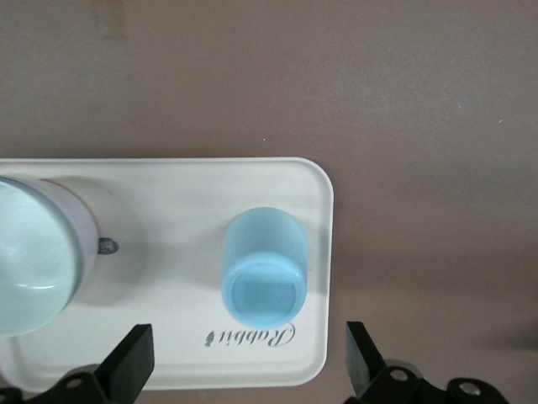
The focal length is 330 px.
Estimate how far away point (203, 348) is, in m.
0.31
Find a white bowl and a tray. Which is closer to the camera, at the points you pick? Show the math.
White bowl: at (29, 261), depth ≈ 27.0 cm
Tray: at (167, 353), depth ≈ 31.4 cm
Comparison: 27.0 < 31.4
Closer: white bowl
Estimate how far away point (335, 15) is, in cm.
25.0
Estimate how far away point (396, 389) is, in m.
0.10
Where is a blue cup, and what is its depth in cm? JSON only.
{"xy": [262, 279], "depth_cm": 20.6}
